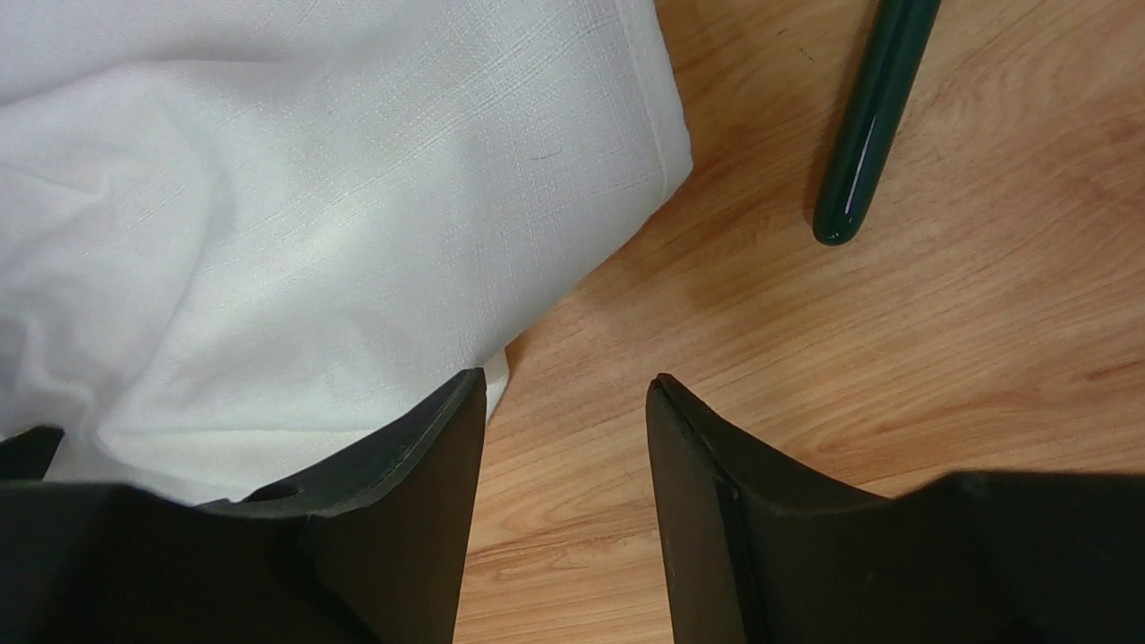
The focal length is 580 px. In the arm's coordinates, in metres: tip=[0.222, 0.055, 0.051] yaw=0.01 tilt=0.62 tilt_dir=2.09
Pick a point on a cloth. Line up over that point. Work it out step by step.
Cloth: at (324, 182)
Spot straight below the gripper: (606, 332)
Error right in the image ≈ -0.087 m
Error up in the image ≈ 0.048 m
Image right, in the arm's axes = (cos(yaw), sin(yaw)) = (cos(0.01), sin(0.01)) = (1.000, 0.010)
Image up, in the arm's axes = (-sin(yaw), cos(yaw)) = (-0.010, 1.000)
Move = error right × image right + error up × image up = -0.087 × (1.000, 0.010) + 0.048 × (-0.010, 1.000) = (-0.087, 0.047) m
Goal = tip + move = (0.222, 0.055) + (-0.087, 0.047) = (0.135, 0.102) m
Length of the move = √((-0.087)² + 0.047²) = 0.099 m
Lined up before moving (within 0.02 m)? 0.099 ≥ 0.02, so no
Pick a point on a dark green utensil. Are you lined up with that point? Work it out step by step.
Dark green utensil: at (864, 162)
Spot straight below the gripper: (606, 332)
Error right in the image ≈ 0.067 m
Error up in the image ≈ 0.055 m
Image right, in the arm's axes = (cos(yaw), sin(yaw)) = (cos(0.01), sin(0.01)) = (1.000, 0.010)
Image up, in the arm's axes = (-sin(yaw), cos(yaw)) = (-0.010, 1.000)
Move = error right × image right + error up × image up = 0.067 × (1.000, 0.010) + 0.055 × (-0.010, 1.000) = (0.066, 0.056) m
Goal = tip + move = (0.222, 0.055) + (0.066, 0.056) = (0.288, 0.111) m
Length of the move = √(0.066² + 0.056²) = 0.087 m
Lined up (within 0.02 m)? 0.087 ≥ 0.02, so no
